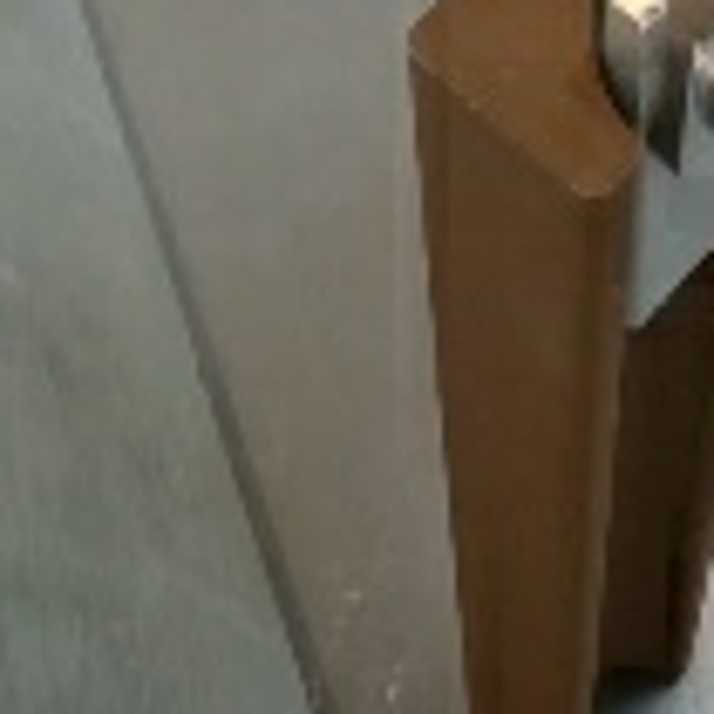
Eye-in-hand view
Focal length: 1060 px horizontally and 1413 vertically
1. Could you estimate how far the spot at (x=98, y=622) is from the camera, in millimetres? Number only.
215
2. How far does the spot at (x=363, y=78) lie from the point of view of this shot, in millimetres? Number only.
346
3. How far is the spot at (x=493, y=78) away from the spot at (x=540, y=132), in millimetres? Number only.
8
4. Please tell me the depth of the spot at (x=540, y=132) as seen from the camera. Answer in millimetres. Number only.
116
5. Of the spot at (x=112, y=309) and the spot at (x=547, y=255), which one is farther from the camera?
spot at (x=112, y=309)
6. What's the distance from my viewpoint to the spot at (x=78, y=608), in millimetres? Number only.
213
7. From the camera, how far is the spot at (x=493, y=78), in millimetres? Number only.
120
